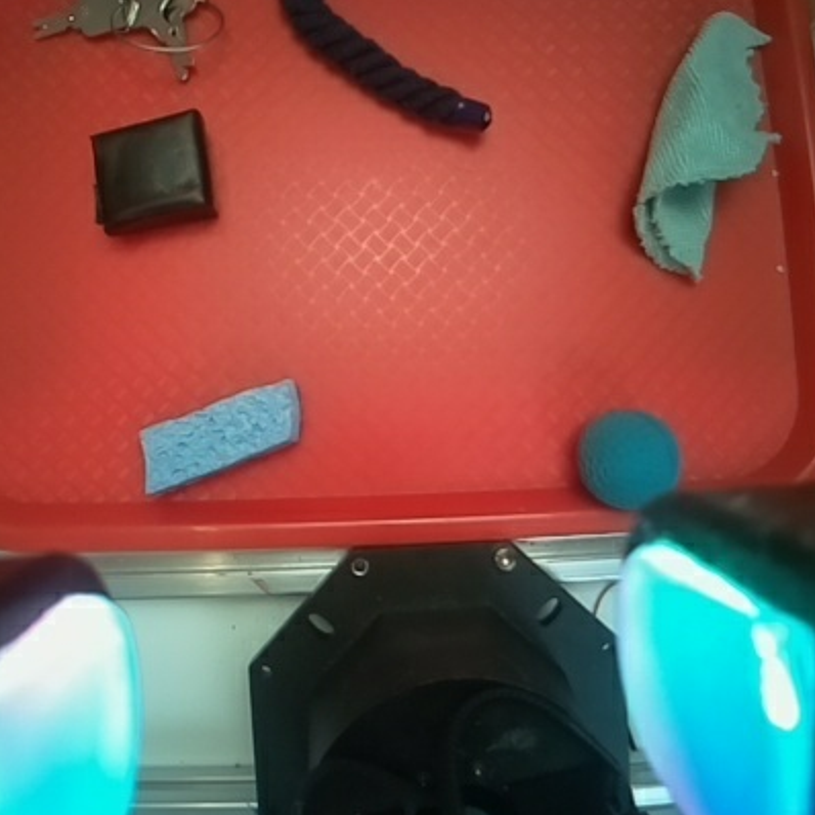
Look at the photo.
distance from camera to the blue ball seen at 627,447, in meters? 0.274
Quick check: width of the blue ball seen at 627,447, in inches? 1.6
